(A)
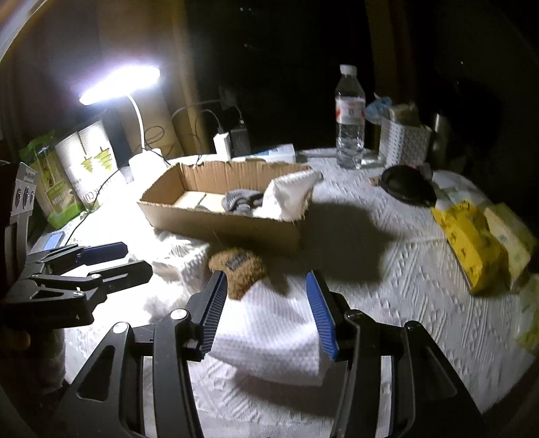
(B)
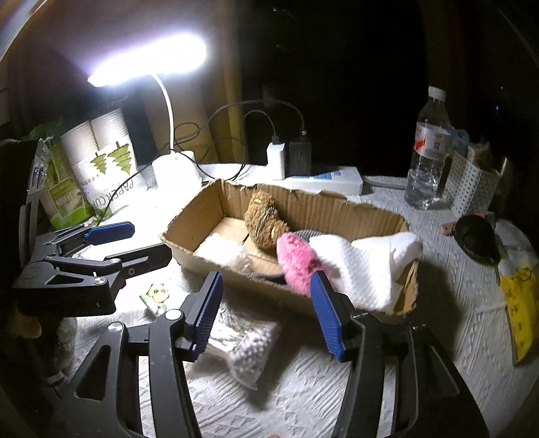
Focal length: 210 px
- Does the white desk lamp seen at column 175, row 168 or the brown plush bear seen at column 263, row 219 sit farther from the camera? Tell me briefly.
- Probably the white desk lamp.
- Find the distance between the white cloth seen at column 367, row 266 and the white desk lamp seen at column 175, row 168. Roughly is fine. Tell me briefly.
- 366 millimeters
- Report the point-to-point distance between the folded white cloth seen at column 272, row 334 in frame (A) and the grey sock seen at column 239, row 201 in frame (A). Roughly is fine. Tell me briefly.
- roughly 209 millimeters
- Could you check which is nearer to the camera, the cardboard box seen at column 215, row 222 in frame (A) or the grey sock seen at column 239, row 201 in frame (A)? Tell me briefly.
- It looks like the cardboard box is nearer.
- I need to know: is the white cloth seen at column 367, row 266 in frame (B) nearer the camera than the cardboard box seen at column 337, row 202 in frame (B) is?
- yes
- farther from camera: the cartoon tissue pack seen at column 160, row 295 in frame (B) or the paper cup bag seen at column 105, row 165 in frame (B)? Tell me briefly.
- The paper cup bag lies farther out.
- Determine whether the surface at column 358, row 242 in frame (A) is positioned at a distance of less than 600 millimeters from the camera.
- yes
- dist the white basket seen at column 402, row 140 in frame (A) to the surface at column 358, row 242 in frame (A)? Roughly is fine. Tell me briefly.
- About 258 millimeters.
